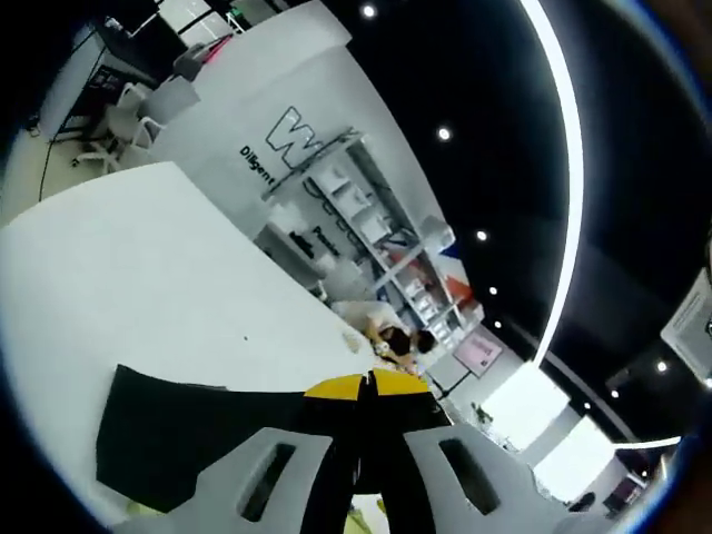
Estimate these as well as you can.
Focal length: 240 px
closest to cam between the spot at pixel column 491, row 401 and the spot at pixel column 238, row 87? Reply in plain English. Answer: Of the spot at pixel column 491, row 401 and the spot at pixel column 238, row 87, the one in front from the camera's view is the spot at pixel column 238, row 87.
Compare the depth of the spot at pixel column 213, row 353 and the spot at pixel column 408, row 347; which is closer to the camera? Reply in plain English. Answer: Depth-wise, of the spot at pixel column 213, row 353 and the spot at pixel column 408, row 347, the nearer is the spot at pixel column 213, row 353.
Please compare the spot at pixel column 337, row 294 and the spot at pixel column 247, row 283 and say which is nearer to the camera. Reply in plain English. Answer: Between the spot at pixel column 337, row 294 and the spot at pixel column 247, row 283, the lens is nearest to the spot at pixel column 247, row 283.
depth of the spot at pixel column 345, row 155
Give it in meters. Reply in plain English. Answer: Looking through the camera, the spot at pixel column 345, row 155 is about 2.49 m away.
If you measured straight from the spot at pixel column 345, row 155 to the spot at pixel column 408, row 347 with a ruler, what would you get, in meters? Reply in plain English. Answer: Taking depth into account, the spot at pixel column 345, row 155 and the spot at pixel column 408, row 347 are 2.12 m apart.
